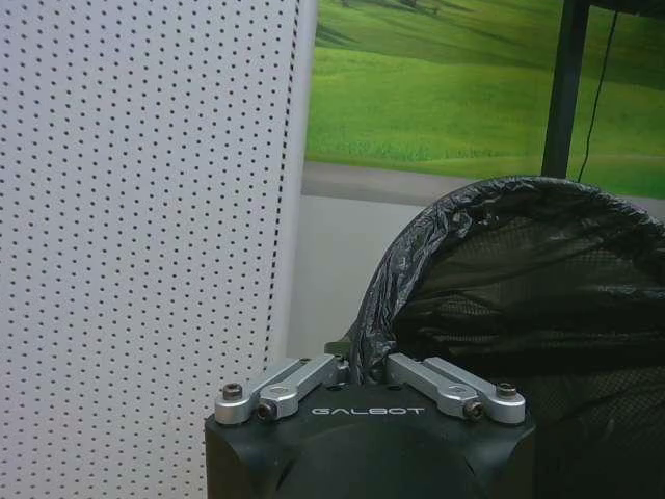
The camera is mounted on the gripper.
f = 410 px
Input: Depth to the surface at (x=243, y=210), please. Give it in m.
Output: Close to 0.513 m.
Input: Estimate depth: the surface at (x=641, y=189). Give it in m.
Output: Approximately 1.132 m.
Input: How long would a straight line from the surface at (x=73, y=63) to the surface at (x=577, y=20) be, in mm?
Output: Close to 1021 mm.
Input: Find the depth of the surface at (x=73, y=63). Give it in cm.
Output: Approximately 47.9 cm.
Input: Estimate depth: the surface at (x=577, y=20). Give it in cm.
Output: 92.7 cm, roughly.
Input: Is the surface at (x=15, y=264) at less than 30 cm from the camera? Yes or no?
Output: No.
